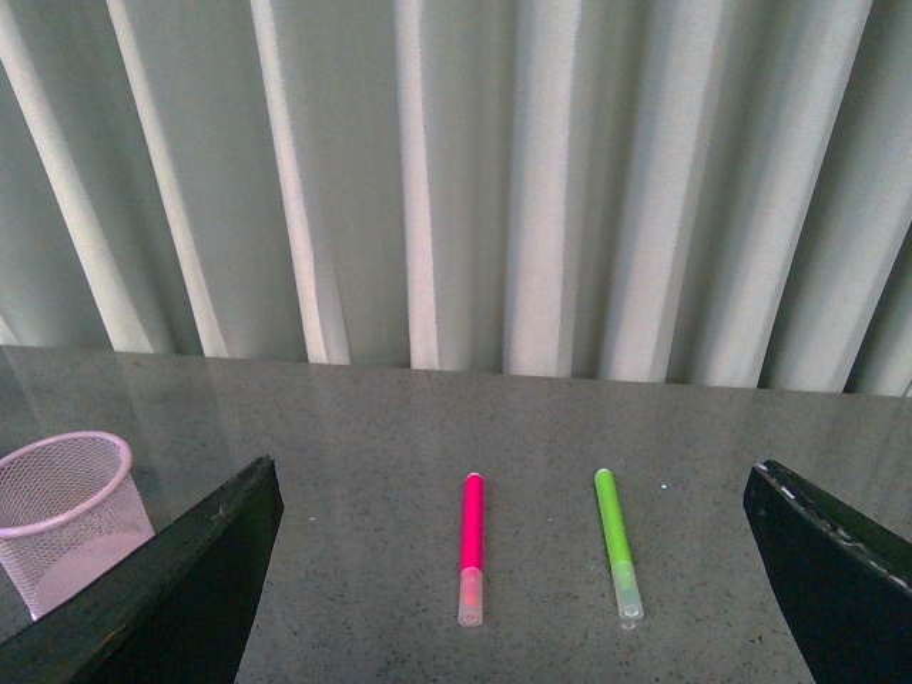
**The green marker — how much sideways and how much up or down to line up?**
right: 112mm and down: 263mm

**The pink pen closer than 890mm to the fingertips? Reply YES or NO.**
YES

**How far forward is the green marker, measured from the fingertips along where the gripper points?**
236mm

